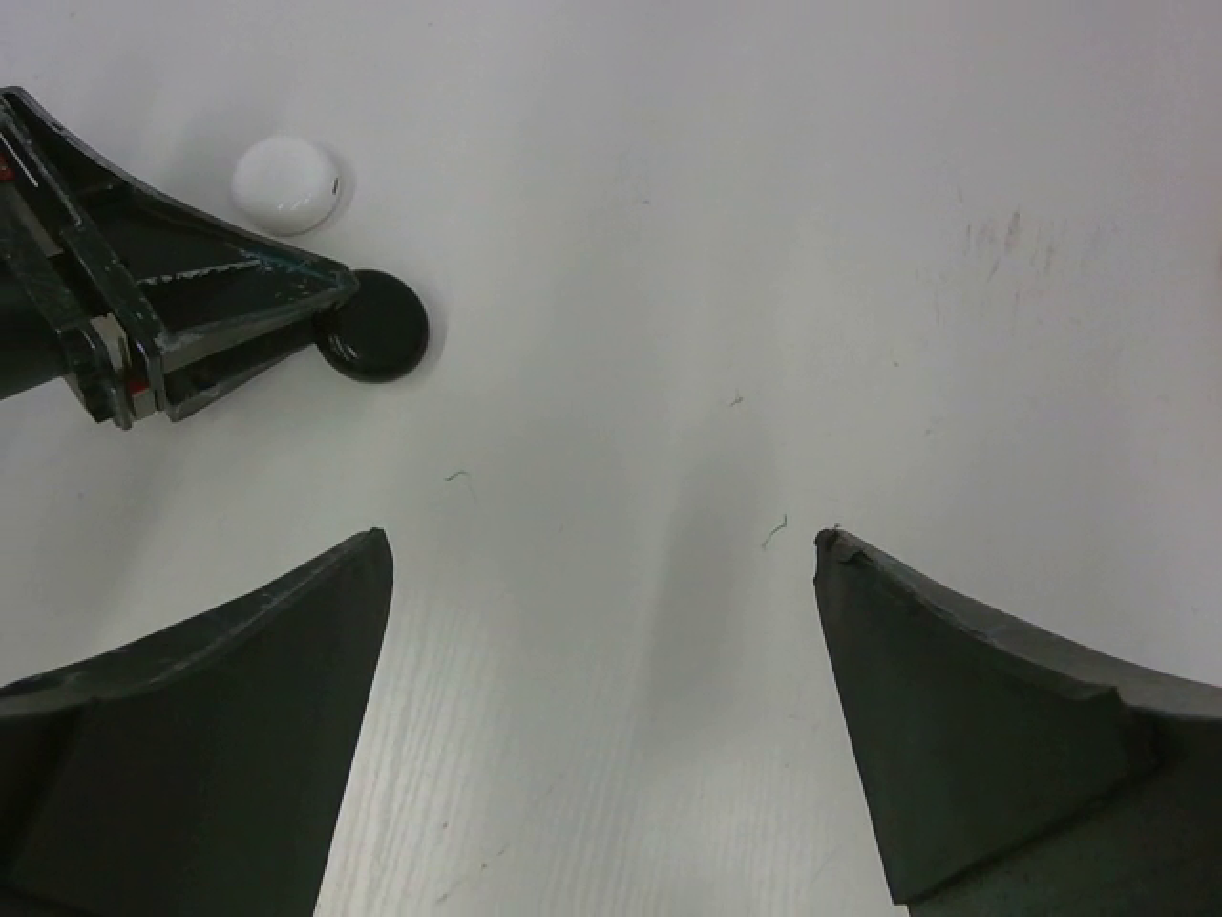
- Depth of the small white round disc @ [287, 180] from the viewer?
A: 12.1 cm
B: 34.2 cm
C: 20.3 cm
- B
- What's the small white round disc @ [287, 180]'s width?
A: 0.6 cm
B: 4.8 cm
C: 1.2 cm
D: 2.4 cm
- B
